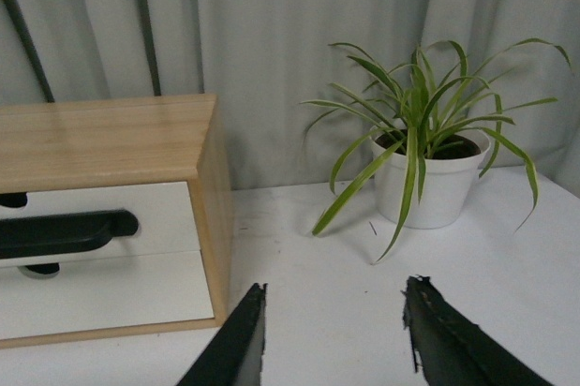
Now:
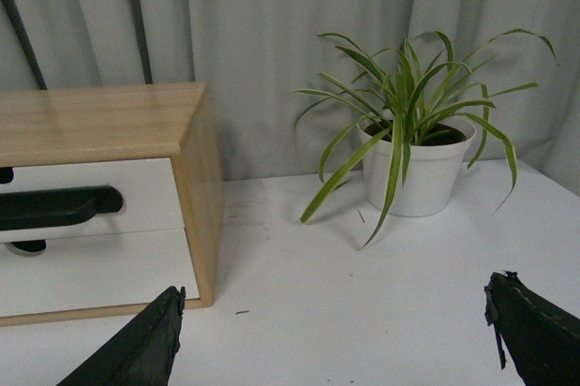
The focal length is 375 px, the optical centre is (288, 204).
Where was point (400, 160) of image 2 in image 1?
[415, 174]
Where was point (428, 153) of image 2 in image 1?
[443, 166]
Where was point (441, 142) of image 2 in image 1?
[456, 154]
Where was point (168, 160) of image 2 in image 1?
[184, 184]
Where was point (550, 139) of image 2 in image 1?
[562, 147]
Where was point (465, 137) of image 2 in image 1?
[479, 149]
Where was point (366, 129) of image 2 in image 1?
[378, 140]
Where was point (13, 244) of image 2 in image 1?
[26, 267]
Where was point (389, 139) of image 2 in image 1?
[403, 152]
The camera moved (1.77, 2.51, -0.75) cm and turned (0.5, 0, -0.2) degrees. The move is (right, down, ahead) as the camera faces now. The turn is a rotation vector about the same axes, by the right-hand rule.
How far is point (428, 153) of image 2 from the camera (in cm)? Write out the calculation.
Match in image 1: (443, 166)
Lens distortion: small
Corrected for the turn = (443, 166) rotated by (-0.5, 0, 0.2) degrees = (443, 170)
Parallax in y = 170 - 153 = 17 px
Pixels from centre = 170 - 204 = -34 px
Depth = (focal length * move down - pixels from centre * move ahead) / parallax = (375 * 2.51 - (-34) * (-0.75)) / 17 = (941.25 - 25.5) / 17 = 915.75 / 17 = 53.9 cm
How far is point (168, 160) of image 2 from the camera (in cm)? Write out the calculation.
Match in image 1: (184, 184)
Lens distortion: small
Corrected for the turn = (184, 184) rotated by (-0.5, 0, 0.2) degrees = (184, 187)
Parallax in y = 187 - 160 = 27 px
Pixels from centre = 187 - 204 = -17 px
Depth = (focal length * move down - pixels from centre * move ahead) / parallax = (375 * 2.51 - (-17) * (-0.75)) / 27 = (941.25 - 12.75) / 27 = 928.5 / 27 = 34.4 cm
